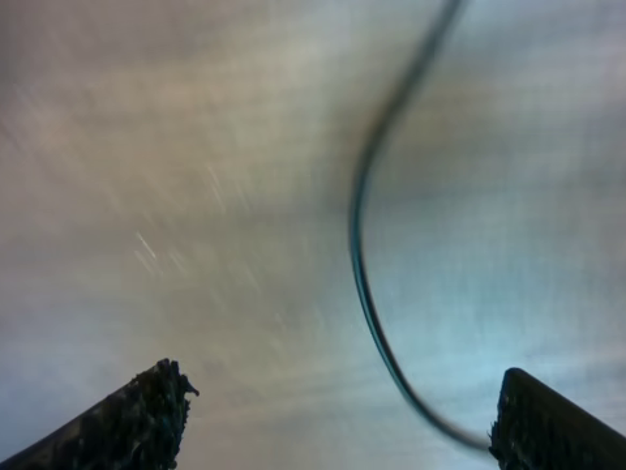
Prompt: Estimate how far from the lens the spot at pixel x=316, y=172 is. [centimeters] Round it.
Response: 19 centimeters

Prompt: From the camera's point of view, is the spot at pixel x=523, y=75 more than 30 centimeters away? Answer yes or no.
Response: no

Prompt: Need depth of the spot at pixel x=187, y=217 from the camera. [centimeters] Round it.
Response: 22 centimeters

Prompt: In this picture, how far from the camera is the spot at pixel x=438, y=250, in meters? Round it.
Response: 0.19 meters

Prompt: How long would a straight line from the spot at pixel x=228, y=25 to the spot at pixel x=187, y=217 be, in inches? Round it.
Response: 4 inches

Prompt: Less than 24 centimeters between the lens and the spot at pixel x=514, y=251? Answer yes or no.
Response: yes

